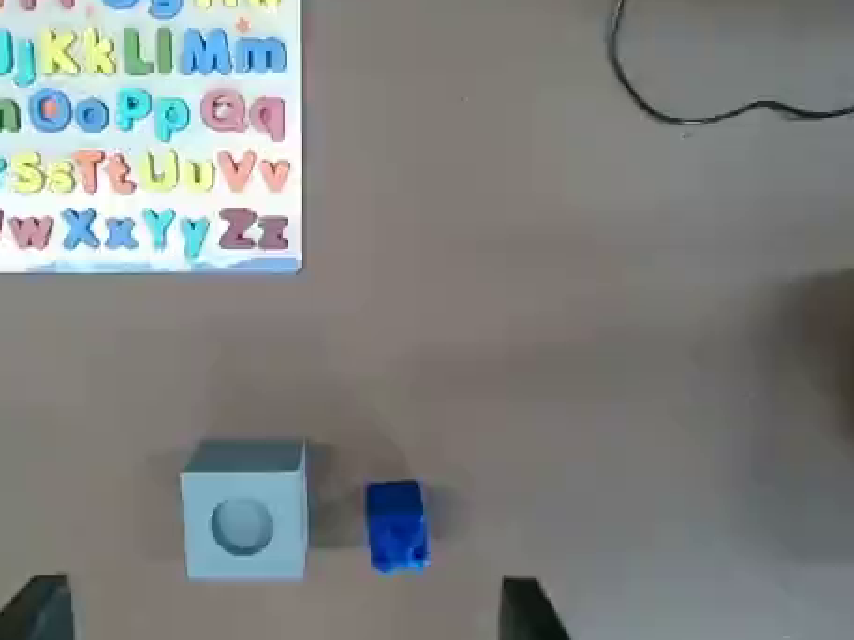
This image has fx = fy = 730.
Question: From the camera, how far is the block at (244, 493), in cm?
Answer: 55.5

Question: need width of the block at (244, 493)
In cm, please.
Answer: 9.5

